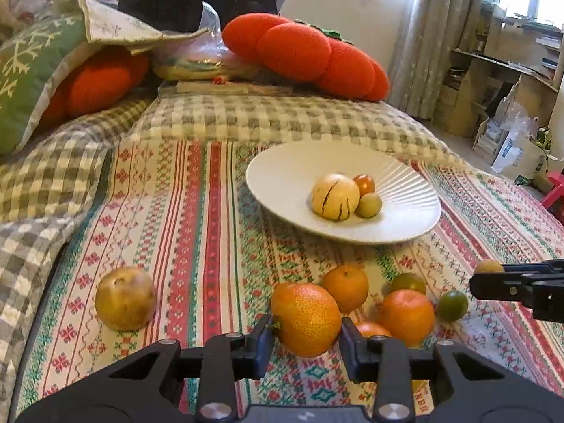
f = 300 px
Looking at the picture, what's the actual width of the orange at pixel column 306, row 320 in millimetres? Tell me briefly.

The orange at pixel column 306, row 320: about 32 mm.

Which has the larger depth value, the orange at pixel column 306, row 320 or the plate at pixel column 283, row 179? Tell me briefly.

Looks like the plate.

